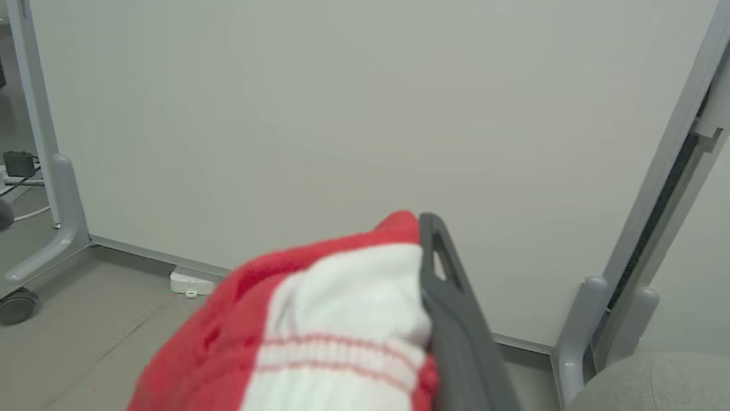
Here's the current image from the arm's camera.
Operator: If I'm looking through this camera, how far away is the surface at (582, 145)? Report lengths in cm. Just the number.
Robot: 53.5
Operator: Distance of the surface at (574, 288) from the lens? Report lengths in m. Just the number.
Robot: 0.635
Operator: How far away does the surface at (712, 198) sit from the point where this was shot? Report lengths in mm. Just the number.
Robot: 511
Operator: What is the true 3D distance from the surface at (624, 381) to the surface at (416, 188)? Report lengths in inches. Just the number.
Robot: 14.8
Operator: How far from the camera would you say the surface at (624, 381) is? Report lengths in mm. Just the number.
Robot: 351
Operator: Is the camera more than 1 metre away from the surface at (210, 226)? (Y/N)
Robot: N
